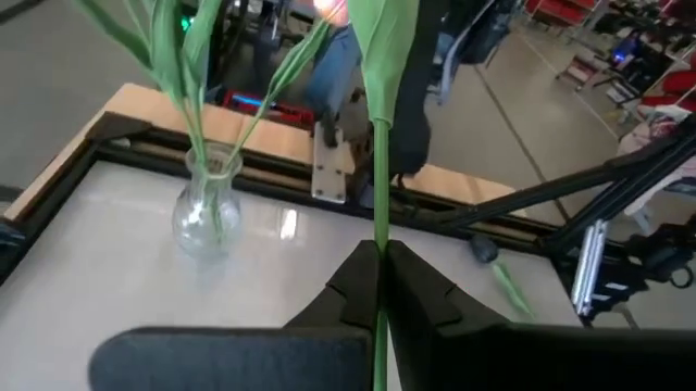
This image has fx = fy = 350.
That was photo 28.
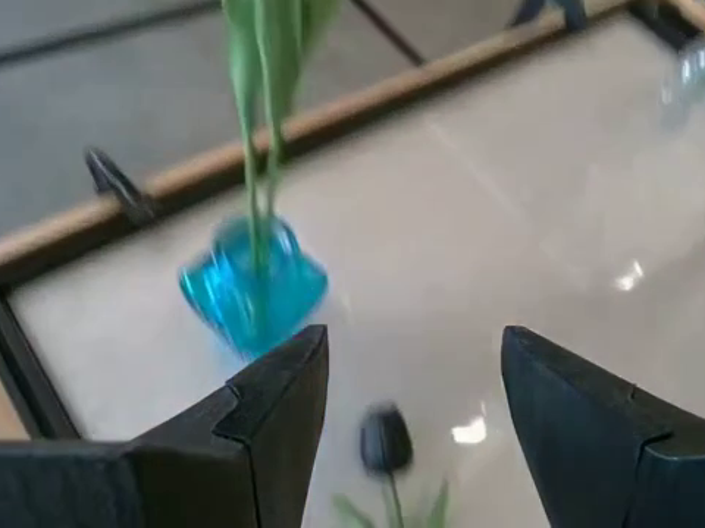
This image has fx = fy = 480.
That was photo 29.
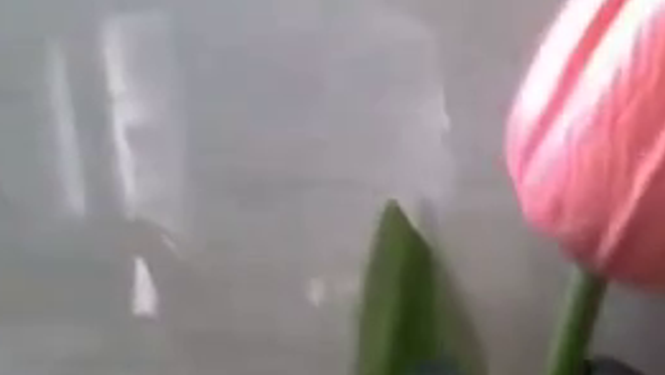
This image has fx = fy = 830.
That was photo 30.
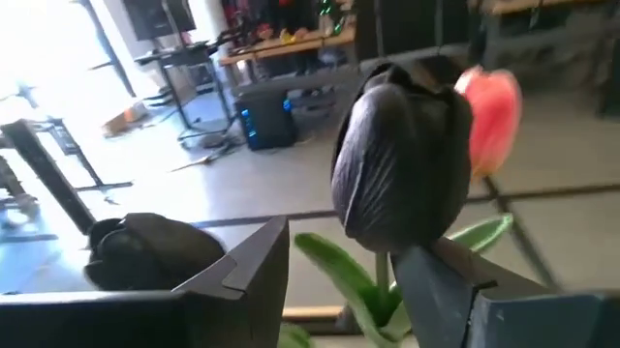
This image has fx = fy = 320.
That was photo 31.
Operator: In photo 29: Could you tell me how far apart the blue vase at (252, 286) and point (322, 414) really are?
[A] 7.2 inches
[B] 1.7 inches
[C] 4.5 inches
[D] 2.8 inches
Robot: A
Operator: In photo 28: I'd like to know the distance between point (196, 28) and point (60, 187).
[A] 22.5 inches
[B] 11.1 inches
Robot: B
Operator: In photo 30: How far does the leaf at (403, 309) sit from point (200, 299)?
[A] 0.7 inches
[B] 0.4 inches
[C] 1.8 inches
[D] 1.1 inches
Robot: C
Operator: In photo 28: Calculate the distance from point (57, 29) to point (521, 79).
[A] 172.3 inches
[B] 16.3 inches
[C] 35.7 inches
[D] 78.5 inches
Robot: A
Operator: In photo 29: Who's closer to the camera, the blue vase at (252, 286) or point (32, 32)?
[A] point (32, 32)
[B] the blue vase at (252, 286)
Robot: B
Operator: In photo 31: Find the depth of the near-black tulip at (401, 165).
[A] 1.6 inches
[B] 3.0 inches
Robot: B
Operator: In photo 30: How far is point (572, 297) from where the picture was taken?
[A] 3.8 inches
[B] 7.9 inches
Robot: A
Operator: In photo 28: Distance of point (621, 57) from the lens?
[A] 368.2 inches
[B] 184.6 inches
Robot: B
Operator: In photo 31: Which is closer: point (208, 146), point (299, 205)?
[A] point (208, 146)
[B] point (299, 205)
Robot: B
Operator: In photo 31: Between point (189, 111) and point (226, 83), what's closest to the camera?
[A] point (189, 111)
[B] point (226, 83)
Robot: B
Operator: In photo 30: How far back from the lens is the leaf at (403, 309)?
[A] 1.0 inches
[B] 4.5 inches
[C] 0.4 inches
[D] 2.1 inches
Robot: B
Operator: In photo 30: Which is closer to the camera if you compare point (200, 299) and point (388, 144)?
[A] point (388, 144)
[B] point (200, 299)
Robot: A
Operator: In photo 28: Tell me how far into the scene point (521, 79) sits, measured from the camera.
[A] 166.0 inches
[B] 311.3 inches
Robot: A
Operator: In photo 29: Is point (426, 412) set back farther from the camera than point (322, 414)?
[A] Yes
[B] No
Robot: A
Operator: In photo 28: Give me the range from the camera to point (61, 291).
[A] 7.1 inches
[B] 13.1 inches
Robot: B
